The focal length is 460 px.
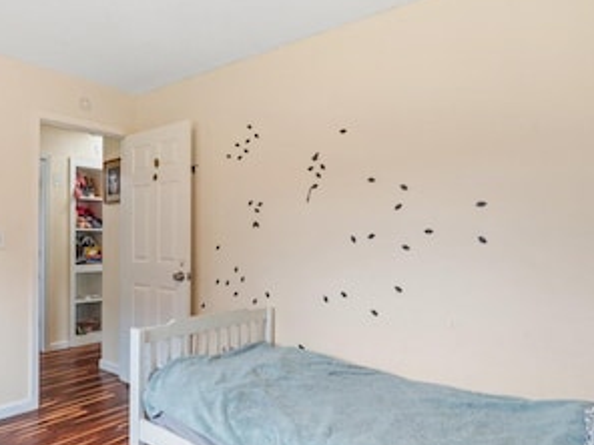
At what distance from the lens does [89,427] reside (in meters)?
2.59

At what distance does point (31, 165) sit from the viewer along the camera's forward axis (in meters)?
2.86

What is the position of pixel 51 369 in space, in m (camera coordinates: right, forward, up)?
(-2.26, 3.72, -1.35)

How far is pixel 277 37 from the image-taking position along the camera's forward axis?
9.20 feet

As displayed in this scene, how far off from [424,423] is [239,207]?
69.6 inches

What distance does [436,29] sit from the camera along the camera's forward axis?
2427 mm

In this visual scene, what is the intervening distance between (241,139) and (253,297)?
1050 mm

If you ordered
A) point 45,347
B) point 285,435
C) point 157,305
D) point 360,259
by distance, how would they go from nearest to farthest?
point 285,435
point 360,259
point 157,305
point 45,347

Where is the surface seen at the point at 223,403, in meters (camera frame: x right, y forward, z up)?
(-0.31, 1.76, -0.74)

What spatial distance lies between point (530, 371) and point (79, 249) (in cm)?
437

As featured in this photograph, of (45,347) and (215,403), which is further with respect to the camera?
(45,347)

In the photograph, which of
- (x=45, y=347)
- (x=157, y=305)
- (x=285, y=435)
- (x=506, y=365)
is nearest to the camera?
(x=285, y=435)

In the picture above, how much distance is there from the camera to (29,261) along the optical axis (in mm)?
2814

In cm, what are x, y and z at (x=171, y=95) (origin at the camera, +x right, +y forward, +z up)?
(-100, 345, 96)

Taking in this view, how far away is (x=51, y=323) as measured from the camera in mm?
4449

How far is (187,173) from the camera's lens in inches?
123

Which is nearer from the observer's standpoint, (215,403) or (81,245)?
(215,403)

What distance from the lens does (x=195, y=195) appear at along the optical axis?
128 inches

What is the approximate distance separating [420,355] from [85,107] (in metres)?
2.82

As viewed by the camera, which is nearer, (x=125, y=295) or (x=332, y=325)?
(x=332, y=325)

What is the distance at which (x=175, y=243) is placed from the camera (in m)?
3.17

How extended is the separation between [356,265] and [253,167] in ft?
3.10

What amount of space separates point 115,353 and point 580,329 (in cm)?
324
